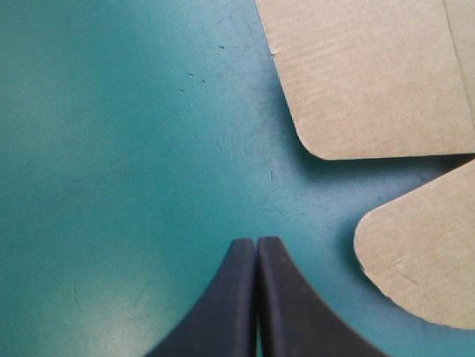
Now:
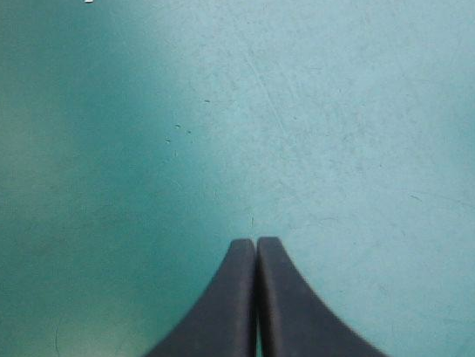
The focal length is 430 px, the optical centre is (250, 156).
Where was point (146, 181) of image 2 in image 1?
[161, 132]
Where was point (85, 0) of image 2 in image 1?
out of view
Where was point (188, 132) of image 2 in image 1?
[203, 81]
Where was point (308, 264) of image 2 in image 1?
[329, 218]
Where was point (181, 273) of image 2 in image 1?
[199, 227]
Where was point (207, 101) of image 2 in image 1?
[223, 47]
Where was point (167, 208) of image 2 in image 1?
[183, 160]
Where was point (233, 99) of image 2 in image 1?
[250, 44]
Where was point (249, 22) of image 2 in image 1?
out of view
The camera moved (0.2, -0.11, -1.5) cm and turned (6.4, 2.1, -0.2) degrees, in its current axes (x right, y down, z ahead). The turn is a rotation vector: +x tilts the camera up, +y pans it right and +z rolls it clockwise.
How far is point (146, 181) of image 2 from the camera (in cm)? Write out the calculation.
Match in image 1: (161, 132)
Lens distortion: small
With the camera's turn undone = (161, 132) rotated by (-6.4, -2.1, 0.2) degrees = (144, 180)
Disparity in x = 144 - 146 = -2 px, too small to triangulate
Estimated depth ~ 31.3 cm
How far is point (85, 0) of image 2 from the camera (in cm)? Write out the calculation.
Match in image 1: out of view, so can't triangulate
Estimated depth ~ 36.4 cm
